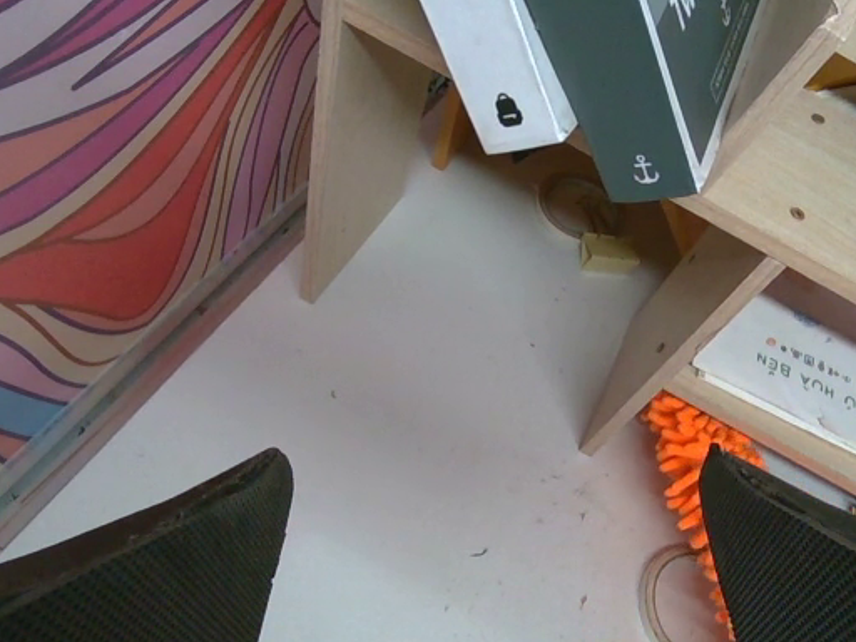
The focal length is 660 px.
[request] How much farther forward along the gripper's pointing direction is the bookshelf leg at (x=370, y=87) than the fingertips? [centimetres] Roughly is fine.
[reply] Roughly 30 cm
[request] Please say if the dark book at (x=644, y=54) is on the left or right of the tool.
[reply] Right
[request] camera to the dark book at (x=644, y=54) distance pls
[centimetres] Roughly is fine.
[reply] Roughly 23 cm
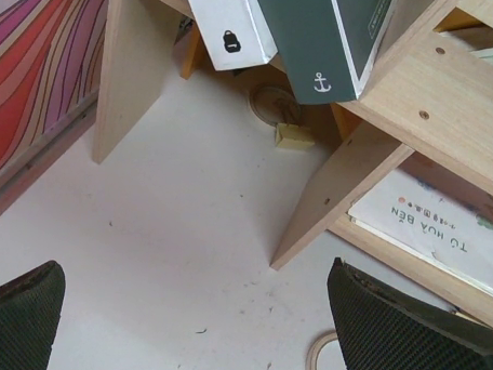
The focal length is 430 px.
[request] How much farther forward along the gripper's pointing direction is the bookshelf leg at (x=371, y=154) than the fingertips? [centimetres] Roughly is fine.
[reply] Roughly 20 cm
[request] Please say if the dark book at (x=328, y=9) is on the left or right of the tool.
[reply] Right
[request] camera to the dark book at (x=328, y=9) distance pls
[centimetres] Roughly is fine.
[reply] Roughly 22 cm
